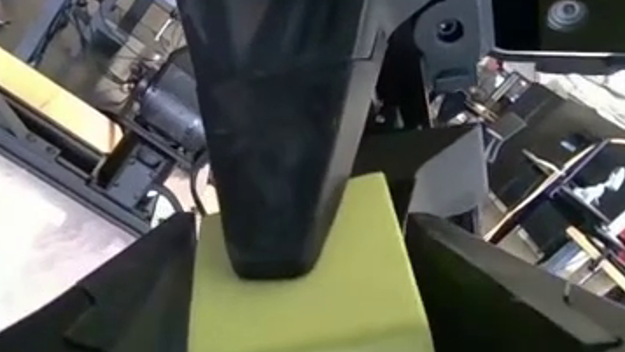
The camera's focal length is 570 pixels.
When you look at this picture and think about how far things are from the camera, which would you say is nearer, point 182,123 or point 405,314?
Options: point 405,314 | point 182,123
point 405,314

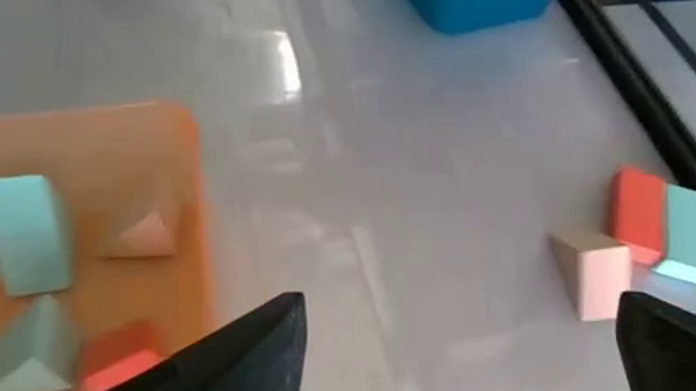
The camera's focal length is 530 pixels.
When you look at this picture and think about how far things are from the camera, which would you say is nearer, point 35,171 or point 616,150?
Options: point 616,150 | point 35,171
point 35,171

